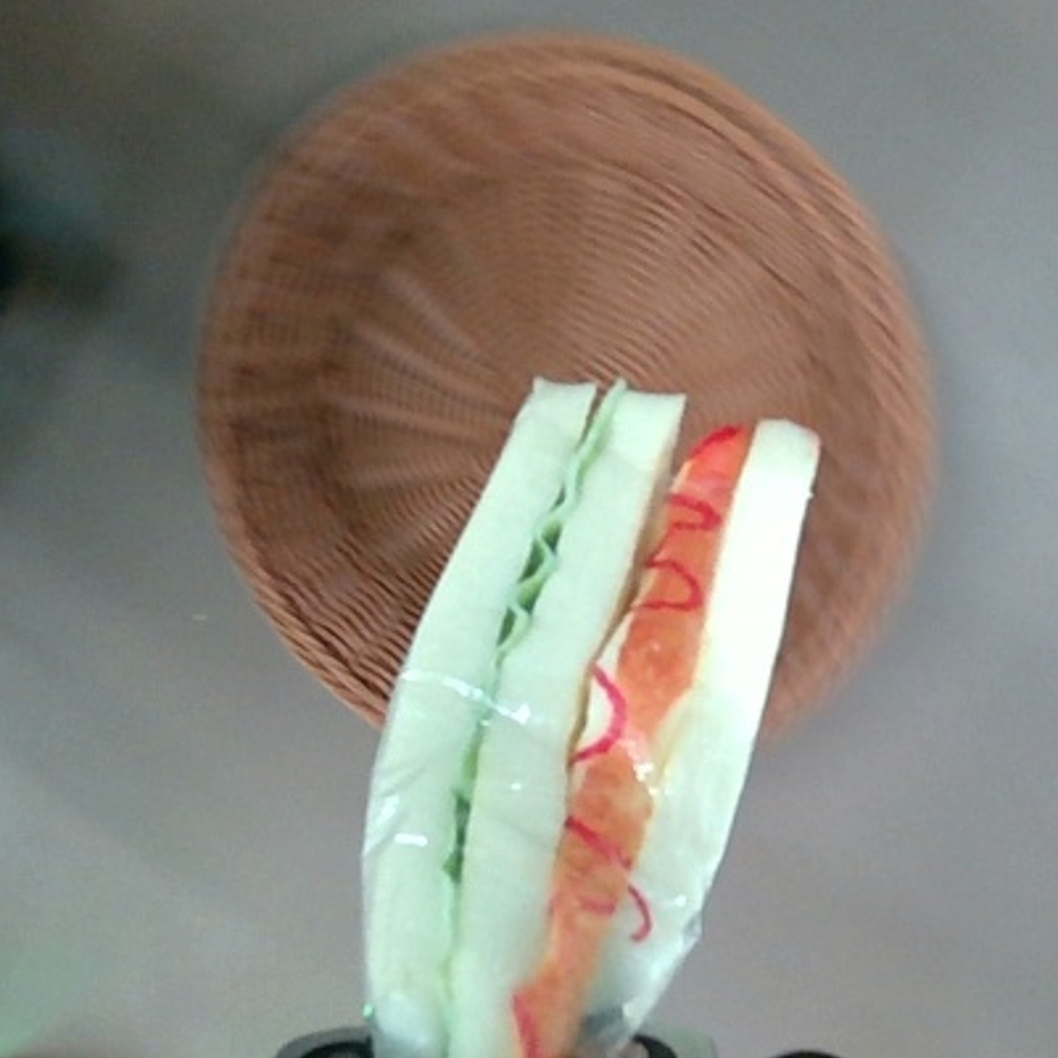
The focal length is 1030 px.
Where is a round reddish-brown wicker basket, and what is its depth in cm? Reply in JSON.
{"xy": [505, 212], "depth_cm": 41.5}
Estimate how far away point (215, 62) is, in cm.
42.4
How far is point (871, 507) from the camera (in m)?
0.396
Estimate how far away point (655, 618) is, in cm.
15.2
